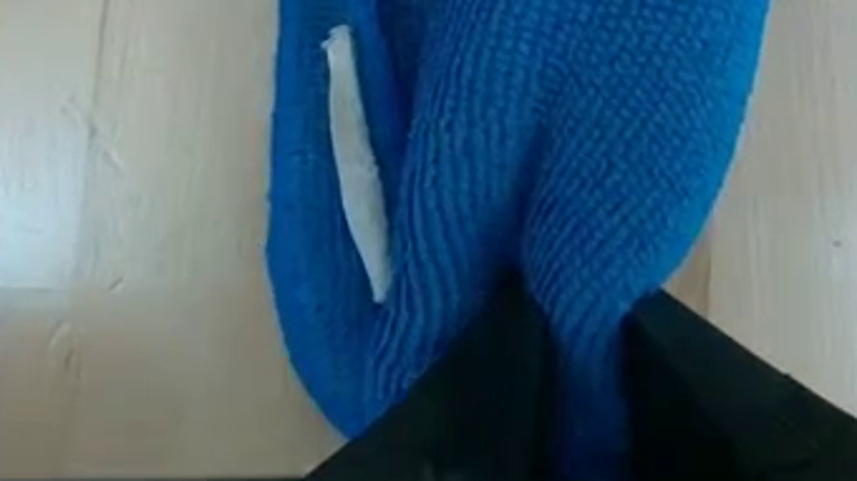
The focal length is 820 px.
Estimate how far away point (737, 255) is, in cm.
11.6
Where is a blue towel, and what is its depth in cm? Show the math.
Location: (550, 41)
Opposite edges: (273, 130), (727, 171)
Apparent size = √((727 - 273)² + (171 - 130)²) = 456 px
Real size ≈ 5.4 cm
Distance from the camera = focal length × real size / apparent size = 820 × 5.4 / 456 = 9.7 cm
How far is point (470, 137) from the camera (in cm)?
9.2
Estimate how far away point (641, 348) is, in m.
0.087
